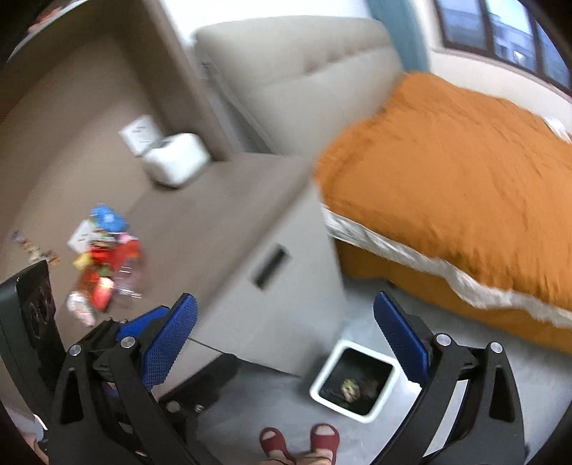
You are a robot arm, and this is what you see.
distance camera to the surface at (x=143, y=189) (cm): 51.5
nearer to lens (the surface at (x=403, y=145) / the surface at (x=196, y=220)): surface at (x=196, y=220)
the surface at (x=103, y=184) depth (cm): 41.4
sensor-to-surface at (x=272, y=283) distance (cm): 37.7
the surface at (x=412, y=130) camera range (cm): 78.1
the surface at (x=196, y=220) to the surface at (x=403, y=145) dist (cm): 79.8
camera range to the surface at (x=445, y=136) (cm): 69.7
